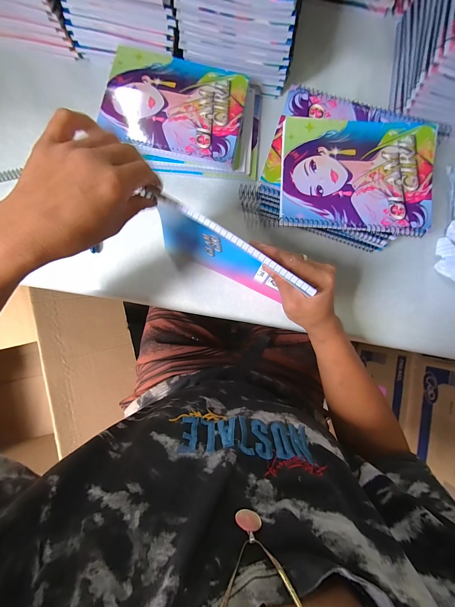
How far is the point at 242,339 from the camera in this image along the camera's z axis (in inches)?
23.21

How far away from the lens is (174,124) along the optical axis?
1.190 ft

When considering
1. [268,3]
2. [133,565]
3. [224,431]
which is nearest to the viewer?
[133,565]

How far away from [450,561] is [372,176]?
378 millimetres

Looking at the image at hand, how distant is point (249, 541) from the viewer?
0.16 metres

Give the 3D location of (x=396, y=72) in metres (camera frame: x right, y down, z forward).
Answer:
(0.279, -0.382, 0.419)

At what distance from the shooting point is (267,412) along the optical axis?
29.7 cm

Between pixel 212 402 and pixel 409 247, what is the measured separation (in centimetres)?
38.1

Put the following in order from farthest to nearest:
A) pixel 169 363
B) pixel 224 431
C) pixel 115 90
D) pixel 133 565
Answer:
1. pixel 169 363
2. pixel 115 90
3. pixel 224 431
4. pixel 133 565

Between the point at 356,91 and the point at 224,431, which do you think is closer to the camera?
the point at 224,431

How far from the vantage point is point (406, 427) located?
2.333 feet

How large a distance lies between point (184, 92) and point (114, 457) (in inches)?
18.37

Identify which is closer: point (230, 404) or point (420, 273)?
point (230, 404)

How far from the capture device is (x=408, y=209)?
1.084ft

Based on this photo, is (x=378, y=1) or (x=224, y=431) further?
(x=378, y=1)

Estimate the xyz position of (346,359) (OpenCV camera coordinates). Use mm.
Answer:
(142, 67, 303)

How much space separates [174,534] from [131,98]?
49.0cm

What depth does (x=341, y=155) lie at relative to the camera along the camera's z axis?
33.4 cm

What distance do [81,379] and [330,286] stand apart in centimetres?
50.0

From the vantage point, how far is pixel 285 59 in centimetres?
35.9

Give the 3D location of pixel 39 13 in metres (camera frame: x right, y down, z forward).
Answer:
(-0.260, -0.400, 0.351)

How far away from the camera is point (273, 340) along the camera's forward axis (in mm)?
528

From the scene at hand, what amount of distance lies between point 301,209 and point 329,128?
0.12 meters
